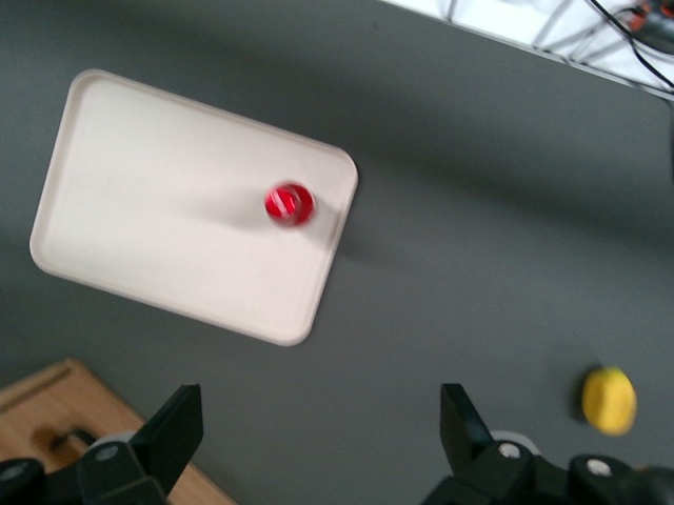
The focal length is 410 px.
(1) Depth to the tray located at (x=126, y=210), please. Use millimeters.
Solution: 531mm
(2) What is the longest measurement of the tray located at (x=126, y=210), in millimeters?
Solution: 389mm
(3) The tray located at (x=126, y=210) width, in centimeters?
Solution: 27.3cm
